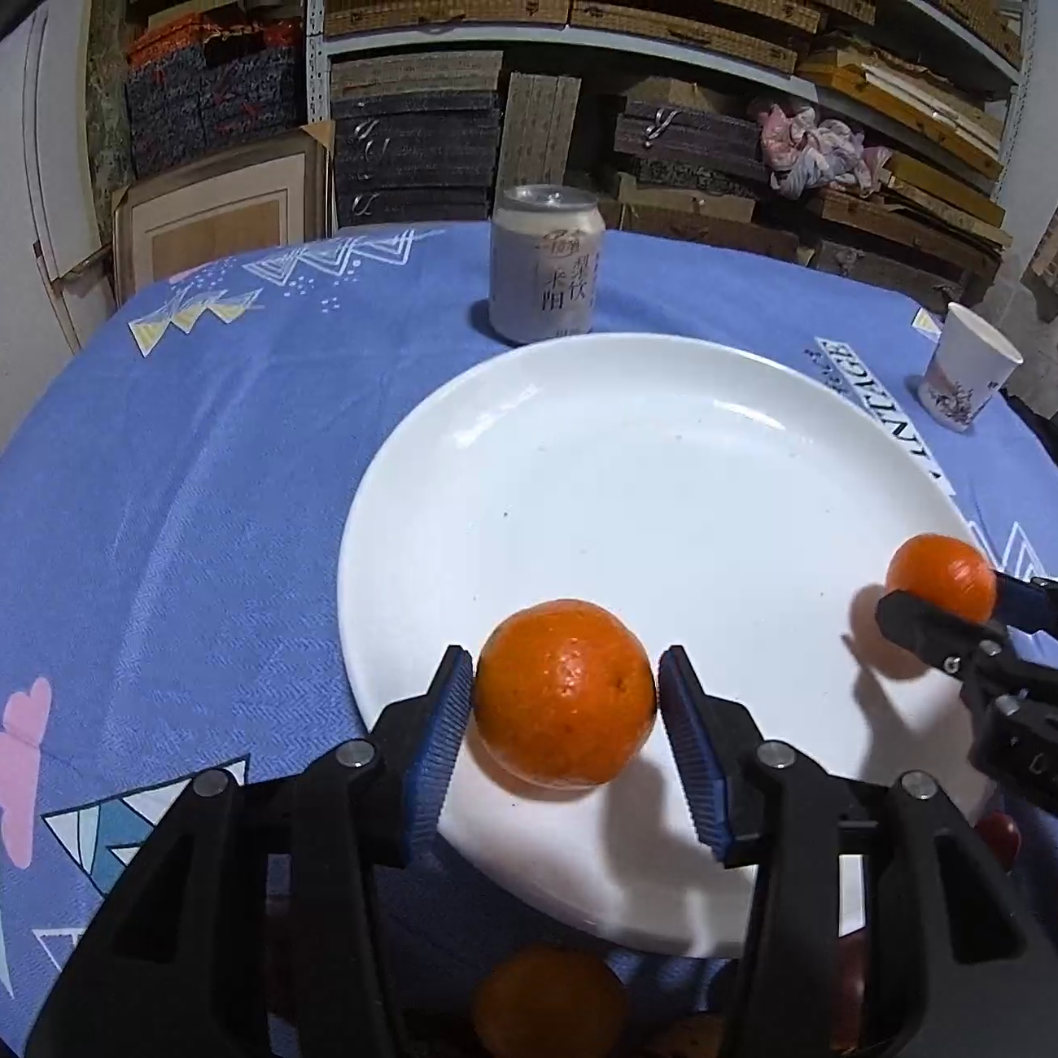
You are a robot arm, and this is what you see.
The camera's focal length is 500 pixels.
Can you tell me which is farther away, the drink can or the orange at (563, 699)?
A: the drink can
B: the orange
A
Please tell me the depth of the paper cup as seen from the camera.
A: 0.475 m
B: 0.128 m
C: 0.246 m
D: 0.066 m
C
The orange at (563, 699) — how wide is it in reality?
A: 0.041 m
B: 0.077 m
A
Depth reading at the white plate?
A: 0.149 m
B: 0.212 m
B
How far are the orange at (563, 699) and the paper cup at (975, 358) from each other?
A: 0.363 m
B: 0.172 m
A
